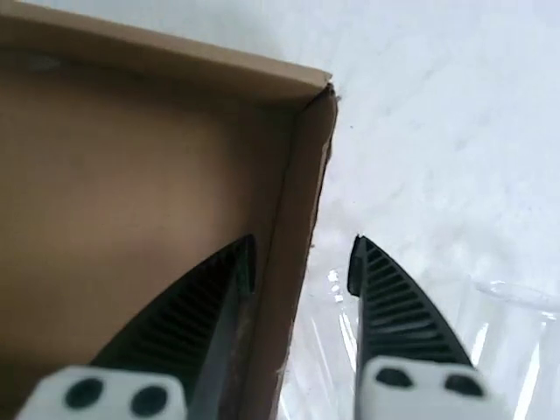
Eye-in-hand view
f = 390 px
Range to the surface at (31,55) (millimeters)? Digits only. 152
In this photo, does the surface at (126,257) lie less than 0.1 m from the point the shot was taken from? no
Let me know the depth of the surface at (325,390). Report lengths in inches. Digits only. 7.2
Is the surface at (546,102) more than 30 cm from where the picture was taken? no
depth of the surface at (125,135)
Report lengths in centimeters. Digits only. 16.1
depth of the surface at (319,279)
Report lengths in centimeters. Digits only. 17.8
